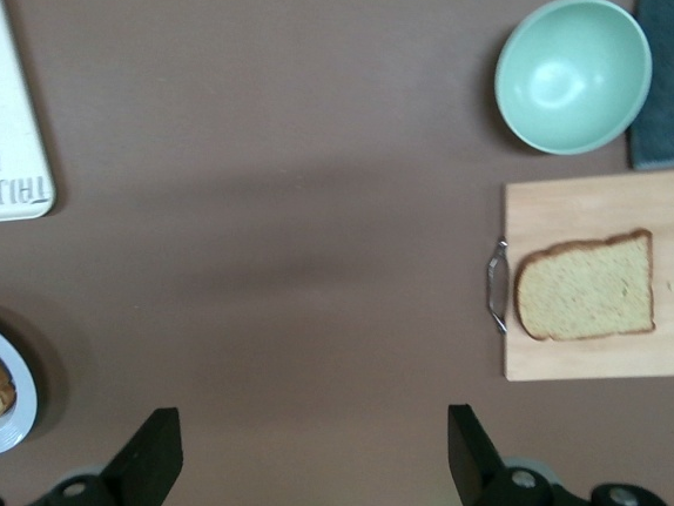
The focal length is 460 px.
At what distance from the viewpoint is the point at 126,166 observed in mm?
525

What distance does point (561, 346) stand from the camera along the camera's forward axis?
52.3 centimetres

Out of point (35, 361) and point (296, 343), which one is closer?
point (296, 343)

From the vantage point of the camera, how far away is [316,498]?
63.5 cm

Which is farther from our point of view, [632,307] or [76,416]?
[76,416]

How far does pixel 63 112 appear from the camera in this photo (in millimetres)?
515

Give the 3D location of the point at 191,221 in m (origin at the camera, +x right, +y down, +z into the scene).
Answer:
(-0.170, -0.037, 0.535)

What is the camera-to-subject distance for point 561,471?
1.901ft

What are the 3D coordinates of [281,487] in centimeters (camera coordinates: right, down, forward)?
(-7.8, 32.8, 63.6)

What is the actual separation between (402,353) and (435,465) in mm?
171

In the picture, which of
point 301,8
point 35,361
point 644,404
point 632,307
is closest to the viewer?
point 301,8

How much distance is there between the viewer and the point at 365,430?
1.947 ft

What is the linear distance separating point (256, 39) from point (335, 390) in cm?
42.1

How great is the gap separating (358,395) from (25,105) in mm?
519

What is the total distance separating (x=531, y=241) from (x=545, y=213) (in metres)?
0.034

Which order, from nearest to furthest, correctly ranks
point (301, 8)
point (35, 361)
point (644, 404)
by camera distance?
point (301, 8) < point (644, 404) < point (35, 361)

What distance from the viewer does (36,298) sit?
590 mm

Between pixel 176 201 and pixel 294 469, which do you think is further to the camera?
pixel 294 469

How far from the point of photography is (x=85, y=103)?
20.05 inches

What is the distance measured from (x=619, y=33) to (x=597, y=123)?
0.080 metres

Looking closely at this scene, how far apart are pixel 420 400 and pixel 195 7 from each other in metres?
0.519

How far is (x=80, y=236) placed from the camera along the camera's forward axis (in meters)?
0.557

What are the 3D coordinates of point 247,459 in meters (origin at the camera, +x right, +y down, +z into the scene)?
(-0.123, 0.284, 0.628)
